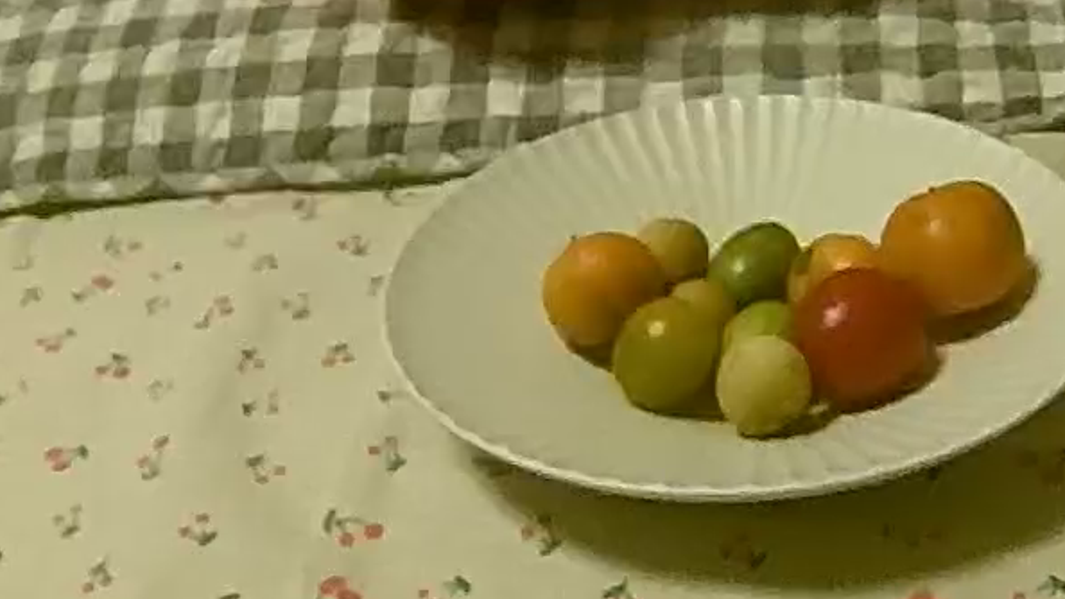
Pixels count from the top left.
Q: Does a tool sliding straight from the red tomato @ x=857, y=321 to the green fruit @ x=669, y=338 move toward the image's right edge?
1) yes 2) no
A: 2) no
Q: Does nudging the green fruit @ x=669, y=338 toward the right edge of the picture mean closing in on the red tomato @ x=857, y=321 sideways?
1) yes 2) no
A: 1) yes
